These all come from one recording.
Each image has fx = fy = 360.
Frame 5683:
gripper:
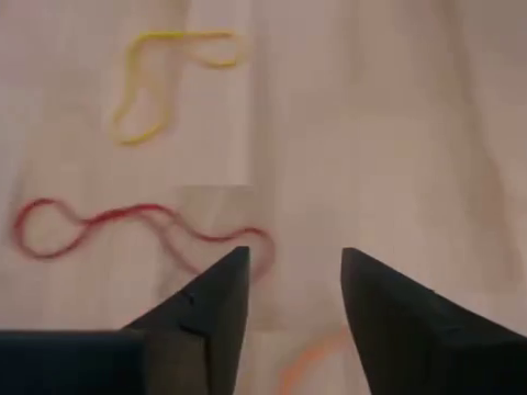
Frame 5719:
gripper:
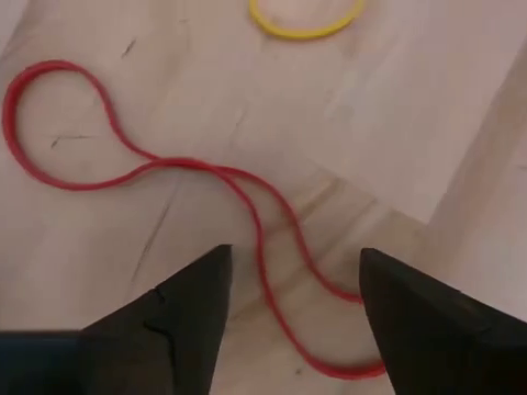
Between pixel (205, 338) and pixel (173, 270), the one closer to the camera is pixel (205, 338).
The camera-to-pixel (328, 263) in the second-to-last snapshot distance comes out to 18.4 cm.
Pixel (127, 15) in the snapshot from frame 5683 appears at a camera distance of 25.4 cm.
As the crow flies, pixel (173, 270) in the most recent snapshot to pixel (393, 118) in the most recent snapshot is 8.1 cm.
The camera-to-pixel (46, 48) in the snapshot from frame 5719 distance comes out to 10.2 cm.
